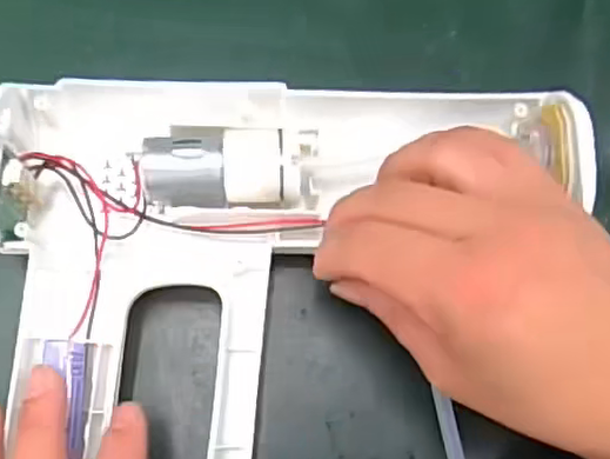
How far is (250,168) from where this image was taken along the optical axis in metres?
0.260

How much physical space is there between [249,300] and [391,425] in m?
0.074

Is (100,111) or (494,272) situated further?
(100,111)

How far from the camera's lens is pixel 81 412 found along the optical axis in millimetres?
245

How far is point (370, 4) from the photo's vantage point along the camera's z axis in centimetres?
32.2

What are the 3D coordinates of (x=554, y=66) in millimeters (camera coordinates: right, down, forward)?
(106, -69, 316)

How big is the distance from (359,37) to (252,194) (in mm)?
98

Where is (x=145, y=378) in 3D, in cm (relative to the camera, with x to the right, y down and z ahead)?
(-6.2, 5.8, 27.5)

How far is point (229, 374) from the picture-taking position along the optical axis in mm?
265

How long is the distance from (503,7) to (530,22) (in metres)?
0.013

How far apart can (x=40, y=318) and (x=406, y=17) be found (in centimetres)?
19.8

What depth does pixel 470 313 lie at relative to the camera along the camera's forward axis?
0.204m

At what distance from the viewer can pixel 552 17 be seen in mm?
321

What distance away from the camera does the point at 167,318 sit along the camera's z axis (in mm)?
282

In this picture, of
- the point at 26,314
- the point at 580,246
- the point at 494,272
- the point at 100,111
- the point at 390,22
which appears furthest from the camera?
the point at 390,22

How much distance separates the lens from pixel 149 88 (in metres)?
0.278

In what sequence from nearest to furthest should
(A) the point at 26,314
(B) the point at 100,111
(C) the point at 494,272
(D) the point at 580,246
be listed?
(C) the point at 494,272, (D) the point at 580,246, (A) the point at 26,314, (B) the point at 100,111

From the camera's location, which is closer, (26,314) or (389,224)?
(389,224)

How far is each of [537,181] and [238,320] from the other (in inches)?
4.58

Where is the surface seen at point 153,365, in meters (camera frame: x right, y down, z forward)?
(-0.059, 0.053, 0.277)

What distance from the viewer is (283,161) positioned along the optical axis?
0.259 m

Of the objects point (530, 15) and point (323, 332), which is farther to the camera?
point (530, 15)

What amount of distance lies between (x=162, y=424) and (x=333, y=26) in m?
0.183
